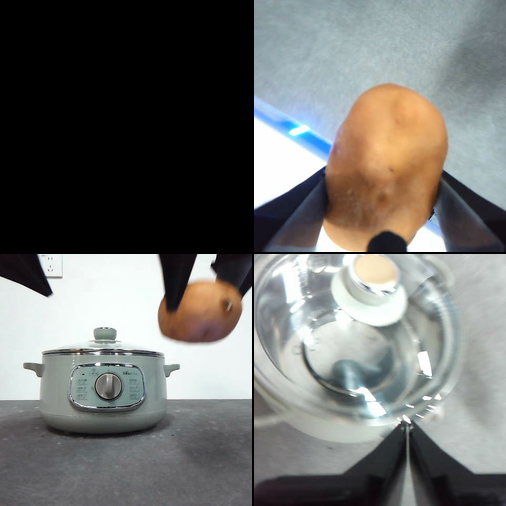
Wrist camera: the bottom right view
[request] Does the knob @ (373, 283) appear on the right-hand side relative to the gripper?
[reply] no
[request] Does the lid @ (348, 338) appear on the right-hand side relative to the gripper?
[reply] no
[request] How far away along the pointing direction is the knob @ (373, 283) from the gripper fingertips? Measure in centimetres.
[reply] 11.0 cm
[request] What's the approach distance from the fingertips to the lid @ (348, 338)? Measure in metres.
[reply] 0.258 m
